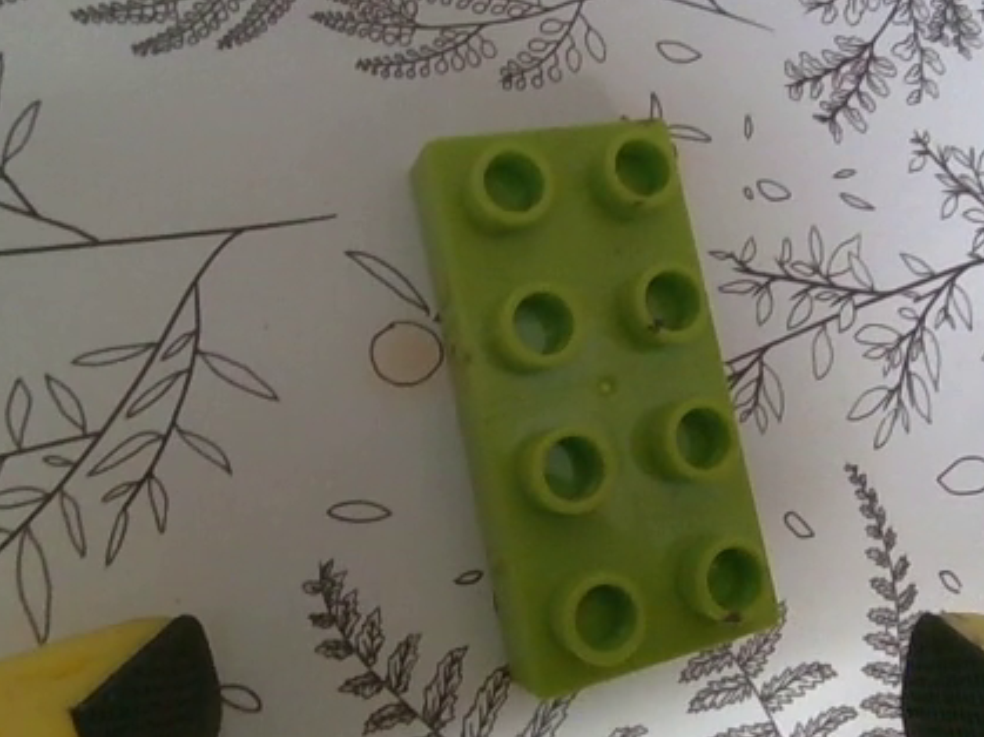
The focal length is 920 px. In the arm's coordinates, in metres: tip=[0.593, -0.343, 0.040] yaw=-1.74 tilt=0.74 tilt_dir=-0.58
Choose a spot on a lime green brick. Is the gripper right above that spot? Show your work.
Lime green brick: at (592, 395)
Where the gripper would land: (541, 654)
Gap right in the image ≈ 0.006 m
Gap up in the image ≈ 0.027 m
Image right, in the arm's axes = (cos(yaw), sin(yaw)) = (cos(-1.74), sin(-1.74)) = (-0.168, -0.986)
Image up, in the arm's axes = (-sin(yaw), cos(yaw)) = (0.986, -0.168)
Move = gap right × image right + gap up × image up = 0.006 × (-0.168, -0.986) + 0.027 × (0.986, -0.168) = (0.026, -0.010) m
Target = tip + move = (0.593, -0.343) + (0.026, -0.010) = (0.619, -0.353) m
Distance to move = √(0.026² + (-0.010)²) = 0.028 m
Lined up (within 0.02 m)? 0.028 ≥ 0.02, so no
